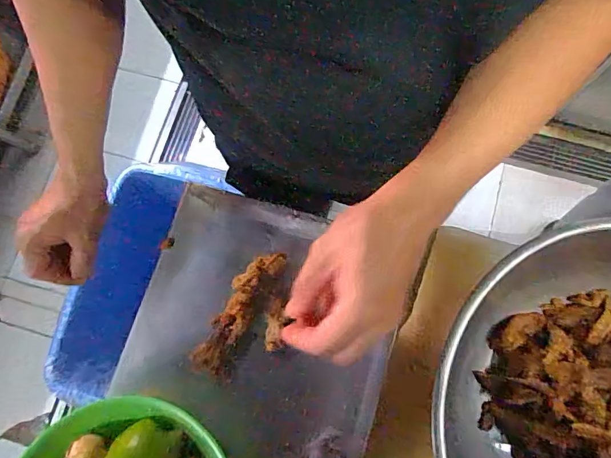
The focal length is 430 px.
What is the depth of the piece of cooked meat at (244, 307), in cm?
49.4
